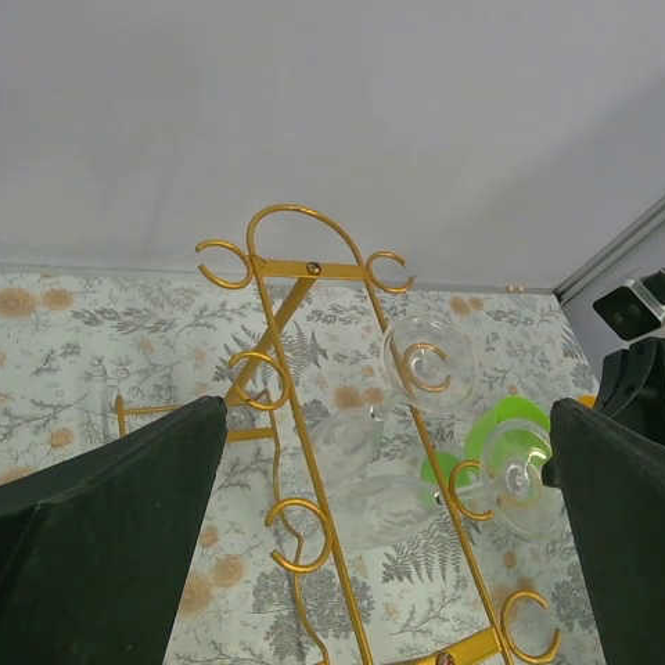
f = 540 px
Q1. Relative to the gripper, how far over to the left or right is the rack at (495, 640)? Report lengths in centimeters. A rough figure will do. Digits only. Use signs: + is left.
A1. -5

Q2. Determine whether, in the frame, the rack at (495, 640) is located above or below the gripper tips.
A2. below

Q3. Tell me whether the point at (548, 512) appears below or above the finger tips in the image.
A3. below

